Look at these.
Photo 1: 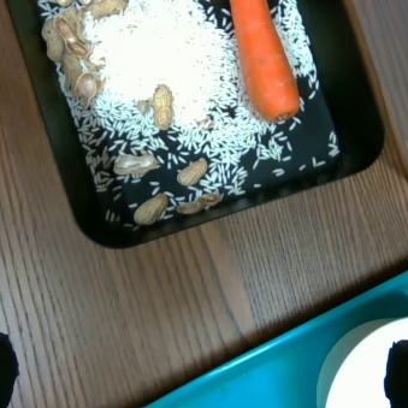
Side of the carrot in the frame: right.
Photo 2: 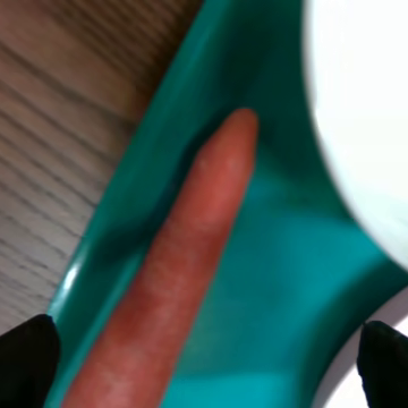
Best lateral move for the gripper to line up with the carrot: left.
